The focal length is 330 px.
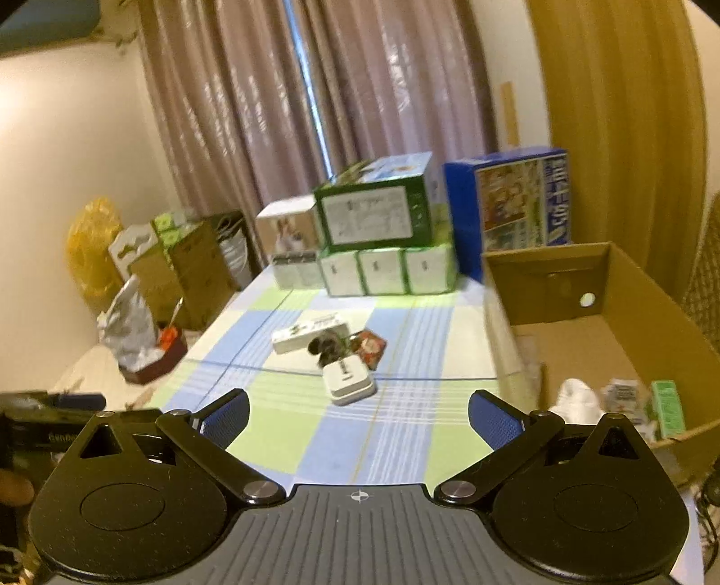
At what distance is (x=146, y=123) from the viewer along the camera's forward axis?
1.581 m

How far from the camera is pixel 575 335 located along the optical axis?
0.437 m

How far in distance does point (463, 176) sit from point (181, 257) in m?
1.144

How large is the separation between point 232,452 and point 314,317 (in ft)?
1.027

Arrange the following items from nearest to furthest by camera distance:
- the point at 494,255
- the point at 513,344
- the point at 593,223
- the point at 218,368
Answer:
the point at 513,344 → the point at 494,255 → the point at 218,368 → the point at 593,223

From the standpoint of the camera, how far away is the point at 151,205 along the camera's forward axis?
1.747 meters

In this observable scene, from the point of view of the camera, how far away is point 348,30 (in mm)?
1152

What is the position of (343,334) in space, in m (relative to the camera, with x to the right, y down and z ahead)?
(-0.025, 0.039, 0.574)

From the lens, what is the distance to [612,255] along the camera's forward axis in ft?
1.280

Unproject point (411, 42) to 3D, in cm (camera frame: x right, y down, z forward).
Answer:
(23.7, -119.5, 113.2)

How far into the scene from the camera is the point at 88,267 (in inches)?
48.82

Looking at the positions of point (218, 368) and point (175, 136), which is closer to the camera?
point (218, 368)

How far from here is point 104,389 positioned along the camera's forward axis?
3.510ft

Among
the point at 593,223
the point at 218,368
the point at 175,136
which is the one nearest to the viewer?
the point at 218,368

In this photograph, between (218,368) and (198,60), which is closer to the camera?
(218,368)

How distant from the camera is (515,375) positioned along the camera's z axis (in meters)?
0.281

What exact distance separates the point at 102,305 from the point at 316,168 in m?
1.296

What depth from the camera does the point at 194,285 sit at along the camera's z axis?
1310mm

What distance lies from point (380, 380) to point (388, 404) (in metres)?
0.049

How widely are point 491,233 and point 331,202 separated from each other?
29.2 centimetres

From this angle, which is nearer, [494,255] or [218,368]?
[494,255]

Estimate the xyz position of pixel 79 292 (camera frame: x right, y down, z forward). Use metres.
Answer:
(-1.436, -0.099, 1.303)

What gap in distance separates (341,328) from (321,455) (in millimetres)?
240
